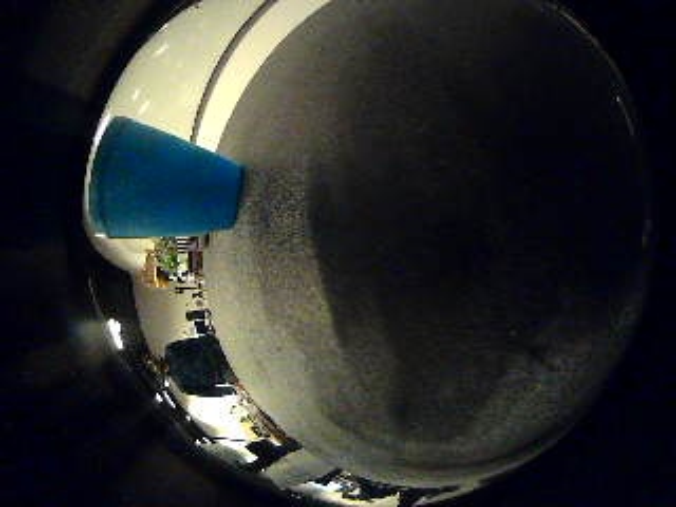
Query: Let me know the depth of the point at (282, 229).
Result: The point at (282, 229) lies at roughly 62 mm from the camera.
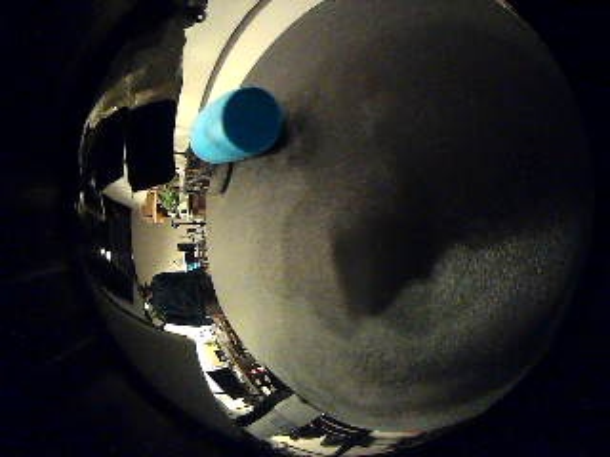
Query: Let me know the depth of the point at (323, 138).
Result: The point at (323, 138) lies at roughly 89 mm from the camera.
